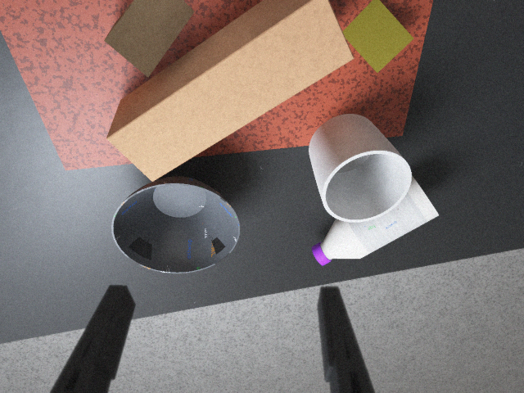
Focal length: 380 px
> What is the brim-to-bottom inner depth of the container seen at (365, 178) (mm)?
81
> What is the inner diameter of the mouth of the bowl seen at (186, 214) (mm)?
135
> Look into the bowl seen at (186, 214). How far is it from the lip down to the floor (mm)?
60
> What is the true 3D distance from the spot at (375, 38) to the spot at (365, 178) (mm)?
160
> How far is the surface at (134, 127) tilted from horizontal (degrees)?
1
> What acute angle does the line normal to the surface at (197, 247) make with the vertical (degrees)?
60
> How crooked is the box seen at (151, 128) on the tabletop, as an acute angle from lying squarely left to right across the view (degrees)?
31
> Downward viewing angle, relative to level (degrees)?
50
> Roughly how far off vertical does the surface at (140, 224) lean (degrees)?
33
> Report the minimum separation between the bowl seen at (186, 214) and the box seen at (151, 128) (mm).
13
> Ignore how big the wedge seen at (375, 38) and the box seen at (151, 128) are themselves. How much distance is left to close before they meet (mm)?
12
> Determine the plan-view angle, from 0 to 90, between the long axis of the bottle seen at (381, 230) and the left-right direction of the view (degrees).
37
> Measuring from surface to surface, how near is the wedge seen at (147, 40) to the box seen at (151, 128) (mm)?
14
